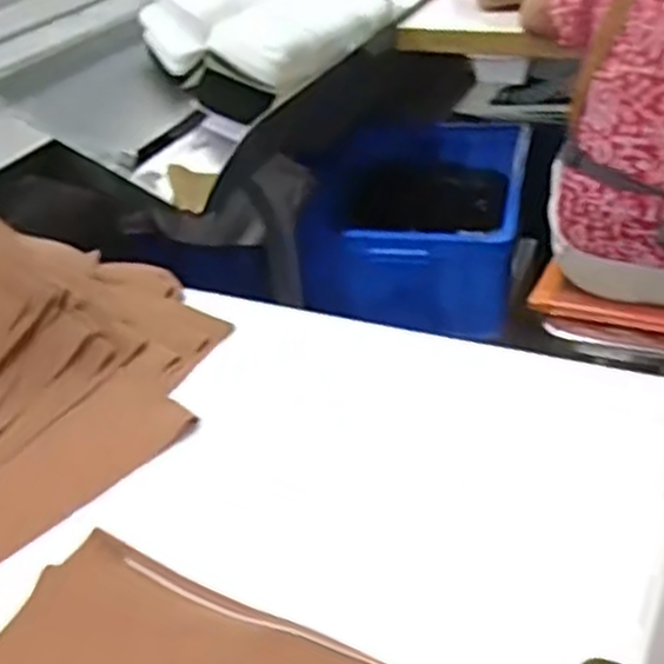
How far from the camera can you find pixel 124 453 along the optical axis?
0.588 metres

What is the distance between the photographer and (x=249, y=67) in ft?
4.038

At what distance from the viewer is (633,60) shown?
1.014 m

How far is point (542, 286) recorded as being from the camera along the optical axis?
47.64 inches

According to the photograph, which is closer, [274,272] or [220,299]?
[220,299]

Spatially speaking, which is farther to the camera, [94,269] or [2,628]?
[94,269]

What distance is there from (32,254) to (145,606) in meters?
0.327

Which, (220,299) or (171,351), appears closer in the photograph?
(171,351)

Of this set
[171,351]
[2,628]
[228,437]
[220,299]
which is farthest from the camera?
[220,299]

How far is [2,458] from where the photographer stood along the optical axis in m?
0.572

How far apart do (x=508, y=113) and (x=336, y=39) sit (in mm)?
717

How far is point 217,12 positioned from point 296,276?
43.6 cm

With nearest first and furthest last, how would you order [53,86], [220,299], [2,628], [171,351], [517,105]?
1. [2,628]
2. [171,351]
3. [220,299]
4. [53,86]
5. [517,105]

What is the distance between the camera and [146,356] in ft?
2.125

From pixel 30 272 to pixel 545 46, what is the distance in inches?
37.87

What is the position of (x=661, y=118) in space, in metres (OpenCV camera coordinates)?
(0.383, -0.248, 1.001)

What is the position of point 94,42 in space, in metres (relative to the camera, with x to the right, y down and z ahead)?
(-0.341, -0.416, 1.243)

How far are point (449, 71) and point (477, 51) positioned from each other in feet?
2.116

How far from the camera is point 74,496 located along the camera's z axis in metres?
0.558

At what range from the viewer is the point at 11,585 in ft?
1.580

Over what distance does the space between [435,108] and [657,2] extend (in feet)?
3.448

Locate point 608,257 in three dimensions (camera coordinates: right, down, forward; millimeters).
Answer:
(356, -96, 1105)

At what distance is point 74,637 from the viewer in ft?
1.477
